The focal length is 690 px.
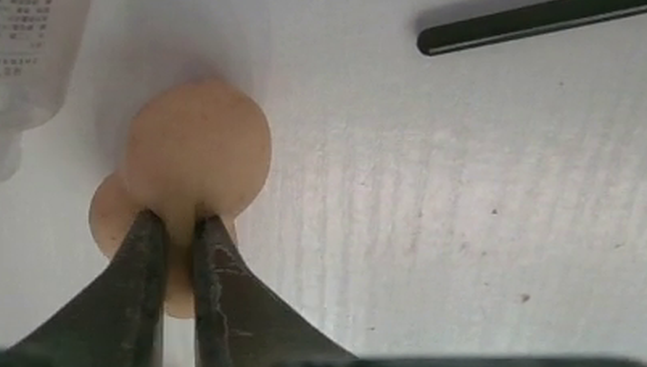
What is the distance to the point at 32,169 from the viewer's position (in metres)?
0.166

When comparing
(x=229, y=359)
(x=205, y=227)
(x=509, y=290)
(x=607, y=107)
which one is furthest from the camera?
(x=509, y=290)

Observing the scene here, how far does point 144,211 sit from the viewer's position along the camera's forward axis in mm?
138

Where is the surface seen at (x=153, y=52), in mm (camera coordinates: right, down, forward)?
(-38, -29, 149)

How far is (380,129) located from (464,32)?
0.092ft

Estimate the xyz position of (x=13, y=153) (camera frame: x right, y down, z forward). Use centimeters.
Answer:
(-6.6, -0.6, 13.9)

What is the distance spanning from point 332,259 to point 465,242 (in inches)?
1.27

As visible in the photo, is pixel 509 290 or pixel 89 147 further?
pixel 509 290

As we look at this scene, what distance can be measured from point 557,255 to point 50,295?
0.134 m

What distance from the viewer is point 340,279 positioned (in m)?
0.185

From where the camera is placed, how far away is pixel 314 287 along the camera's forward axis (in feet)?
0.610

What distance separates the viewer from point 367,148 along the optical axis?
16.3 centimetres

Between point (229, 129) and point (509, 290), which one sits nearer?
point (229, 129)

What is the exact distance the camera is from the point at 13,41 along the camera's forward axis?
0.113m

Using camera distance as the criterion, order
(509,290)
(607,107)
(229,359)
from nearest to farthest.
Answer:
1. (229,359)
2. (607,107)
3. (509,290)

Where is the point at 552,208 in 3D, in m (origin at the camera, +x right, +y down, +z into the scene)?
(0.051, 0.005, 0.171)

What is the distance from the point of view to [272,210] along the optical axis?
0.566ft

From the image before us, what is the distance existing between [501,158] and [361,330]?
62 mm

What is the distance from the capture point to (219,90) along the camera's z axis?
0.479 ft

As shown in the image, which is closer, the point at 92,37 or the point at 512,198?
the point at 92,37

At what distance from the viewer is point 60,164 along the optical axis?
16.5 cm

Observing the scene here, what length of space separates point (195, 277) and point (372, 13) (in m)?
0.071

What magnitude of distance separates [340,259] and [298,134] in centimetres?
3.8
